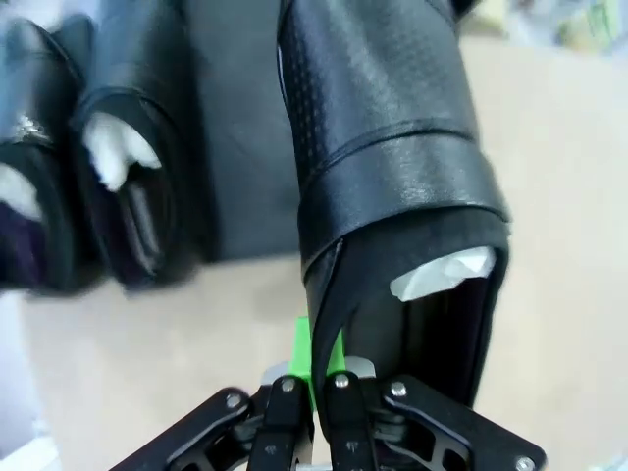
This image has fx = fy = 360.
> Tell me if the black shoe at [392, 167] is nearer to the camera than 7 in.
yes
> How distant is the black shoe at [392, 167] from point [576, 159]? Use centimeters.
I'd say 39.9 cm.
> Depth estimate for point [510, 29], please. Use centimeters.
Roughly 107.5 cm.
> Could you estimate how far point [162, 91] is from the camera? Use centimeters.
About 18.9 cm.
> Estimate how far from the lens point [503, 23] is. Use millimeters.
1015 mm.
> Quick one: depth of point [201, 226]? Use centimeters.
The camera is 27.1 cm from point [201, 226].
